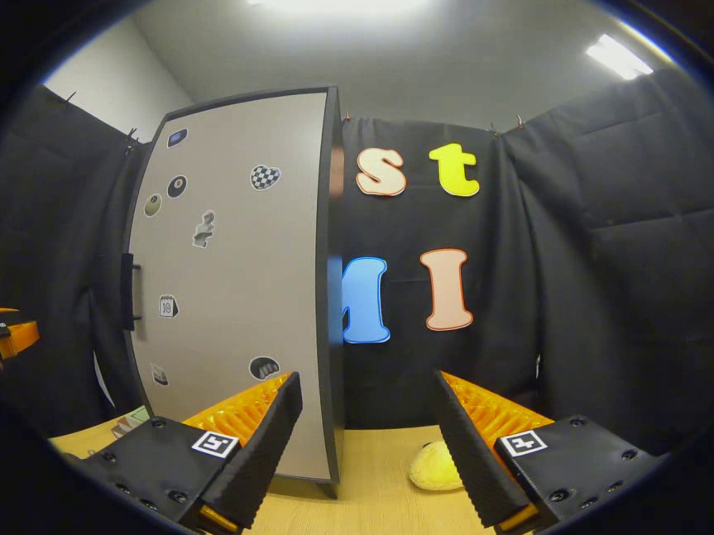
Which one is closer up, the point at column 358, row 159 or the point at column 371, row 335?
point at column 371, row 335
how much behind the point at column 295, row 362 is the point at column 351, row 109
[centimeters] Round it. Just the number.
84
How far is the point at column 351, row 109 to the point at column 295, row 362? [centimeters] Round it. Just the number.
140
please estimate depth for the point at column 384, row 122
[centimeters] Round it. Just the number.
117
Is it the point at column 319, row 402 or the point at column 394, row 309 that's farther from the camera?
point at column 394, row 309
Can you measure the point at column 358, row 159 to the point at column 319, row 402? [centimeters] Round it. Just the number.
108
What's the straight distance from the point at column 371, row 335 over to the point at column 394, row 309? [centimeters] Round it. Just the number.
14
